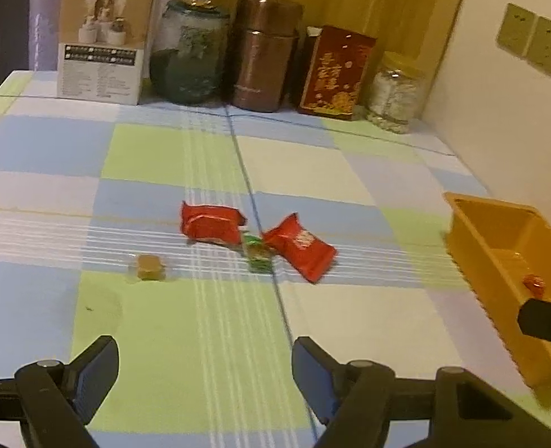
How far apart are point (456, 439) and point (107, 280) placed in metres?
0.322

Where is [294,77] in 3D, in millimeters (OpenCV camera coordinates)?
(40, -264, 731)

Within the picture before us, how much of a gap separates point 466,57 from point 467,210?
17.19 inches

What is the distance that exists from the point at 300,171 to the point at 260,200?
10.4 centimetres

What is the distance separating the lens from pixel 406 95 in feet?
2.430

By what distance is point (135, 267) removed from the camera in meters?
0.355

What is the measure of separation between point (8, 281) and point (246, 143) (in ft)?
1.276

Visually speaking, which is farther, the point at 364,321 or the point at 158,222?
the point at 158,222

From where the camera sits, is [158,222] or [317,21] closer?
[158,222]

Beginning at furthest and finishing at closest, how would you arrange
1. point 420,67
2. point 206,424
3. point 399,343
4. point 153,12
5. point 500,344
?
point 420,67, point 153,12, point 500,344, point 399,343, point 206,424

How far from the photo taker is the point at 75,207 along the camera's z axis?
0.395m

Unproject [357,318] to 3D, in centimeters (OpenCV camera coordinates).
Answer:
(7.7, 8.6, 38.0)

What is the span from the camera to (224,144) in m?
0.581

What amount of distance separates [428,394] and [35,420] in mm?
86

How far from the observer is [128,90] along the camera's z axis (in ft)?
1.944

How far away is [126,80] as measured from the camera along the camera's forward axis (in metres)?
0.582

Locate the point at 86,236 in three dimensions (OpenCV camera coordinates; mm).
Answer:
(-176, 10, 368)

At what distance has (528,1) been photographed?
574mm

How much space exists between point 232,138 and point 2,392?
548 millimetres

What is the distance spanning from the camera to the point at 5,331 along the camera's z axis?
26.2 centimetres

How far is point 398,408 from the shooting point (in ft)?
0.294

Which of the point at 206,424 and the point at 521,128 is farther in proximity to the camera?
the point at 521,128

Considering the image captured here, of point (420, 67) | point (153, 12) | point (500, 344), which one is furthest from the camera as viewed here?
point (420, 67)
